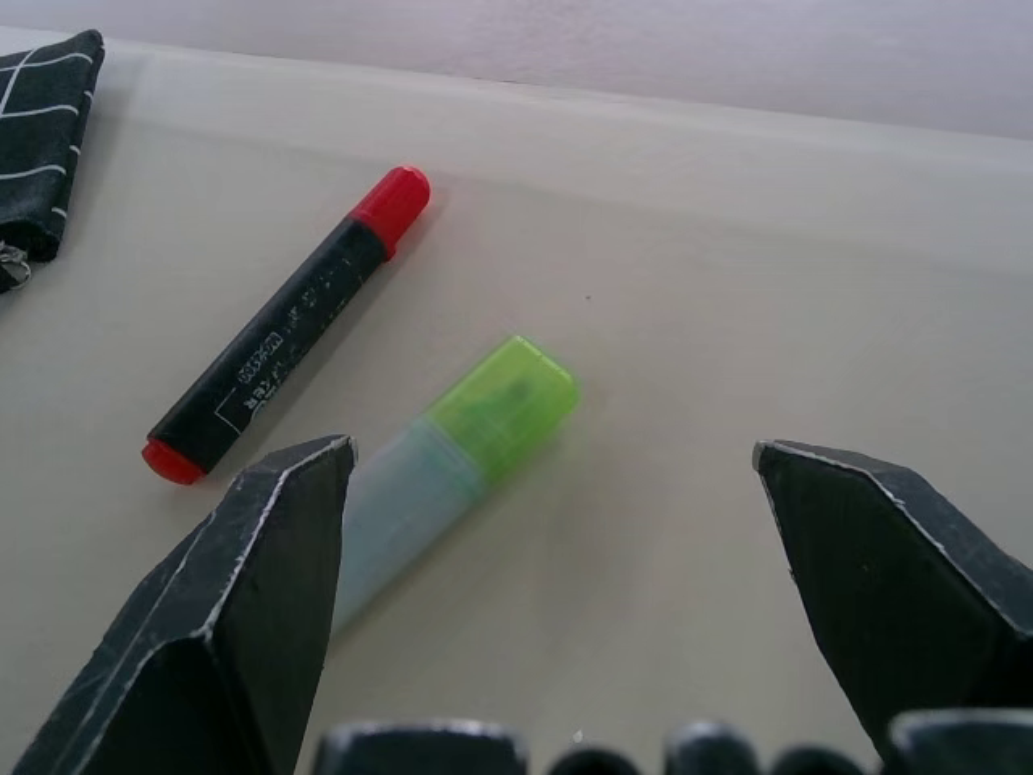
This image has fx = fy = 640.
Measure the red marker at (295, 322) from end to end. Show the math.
Actual span ≈ 12.1 cm
Edges: (159, 474), (426, 177)
Span in the image = √((426 - 159)² + (474 - 177)²) = 399 px
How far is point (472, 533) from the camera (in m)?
0.16
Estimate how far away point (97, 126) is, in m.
0.27
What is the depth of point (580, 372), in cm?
17.4
